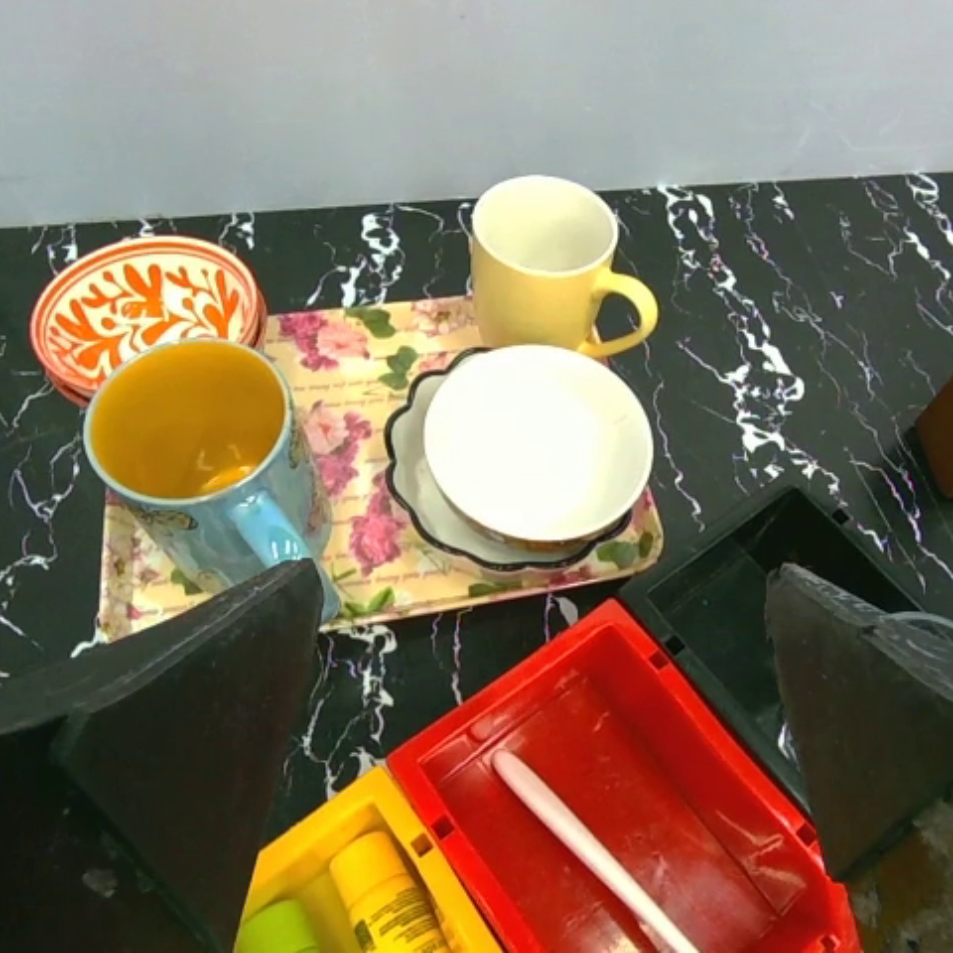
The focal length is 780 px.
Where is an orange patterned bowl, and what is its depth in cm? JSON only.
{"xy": [134, 296], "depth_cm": 44.9}
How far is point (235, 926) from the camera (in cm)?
11.2
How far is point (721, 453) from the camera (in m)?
0.489
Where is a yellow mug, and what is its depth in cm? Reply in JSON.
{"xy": [543, 233], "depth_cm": 45.5}
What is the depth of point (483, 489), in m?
0.371
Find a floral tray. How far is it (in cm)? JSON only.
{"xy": [350, 362], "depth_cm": 49.2}
